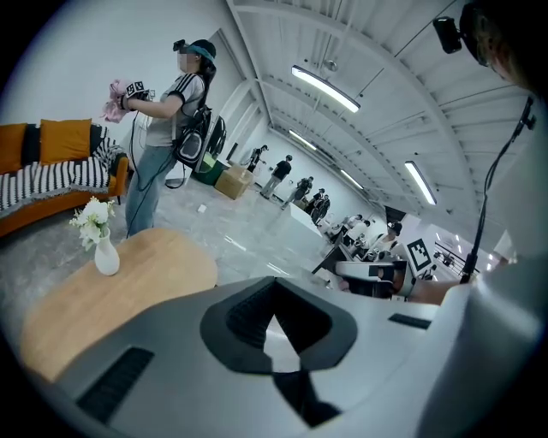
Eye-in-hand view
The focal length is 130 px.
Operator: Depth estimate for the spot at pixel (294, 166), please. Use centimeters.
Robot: 485.8 centimeters
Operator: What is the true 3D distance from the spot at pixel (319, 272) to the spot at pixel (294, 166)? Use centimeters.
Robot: 396.5 centimeters
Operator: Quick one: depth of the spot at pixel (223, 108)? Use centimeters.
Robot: 234.2 centimeters
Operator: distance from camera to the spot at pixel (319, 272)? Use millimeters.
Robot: 2281 millimeters
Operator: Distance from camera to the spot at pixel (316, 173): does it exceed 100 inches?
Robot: Yes
